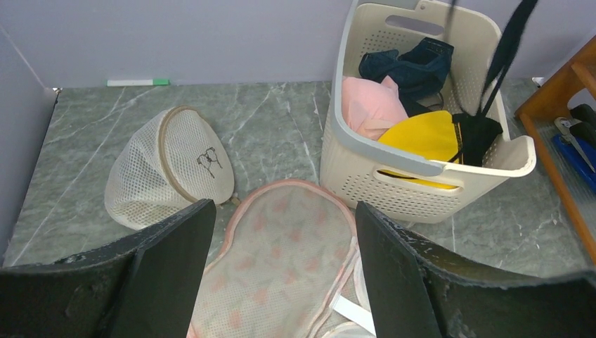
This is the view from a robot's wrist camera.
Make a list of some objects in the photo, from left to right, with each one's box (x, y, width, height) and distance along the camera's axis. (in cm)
white mesh laundry bag: [105, 106, 129, 124], 40.6 cm
white mesh laundry bag: [187, 180, 170, 158], 47.6 cm
beige plastic laundry basket: [320, 0, 216, 223], 40.9 cm
pink cloth: [342, 76, 66, 65], 47.4 cm
yellow cloth: [378, 111, 81, 78], 44.0 cm
blue plastic object: [552, 134, 44, 60], 61.3 cm
scissors: [555, 117, 41, 56], 64.7 cm

